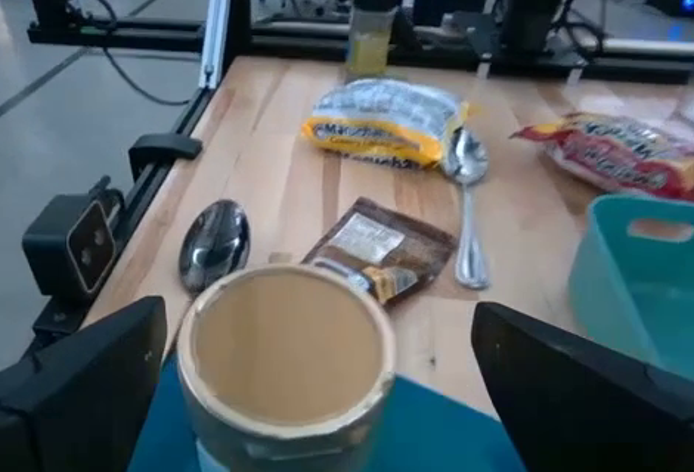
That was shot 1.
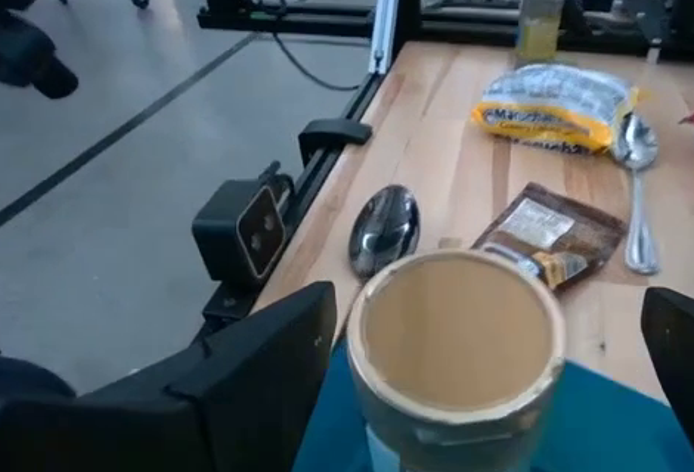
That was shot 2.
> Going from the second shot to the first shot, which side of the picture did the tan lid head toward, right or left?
left
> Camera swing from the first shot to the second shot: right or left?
left
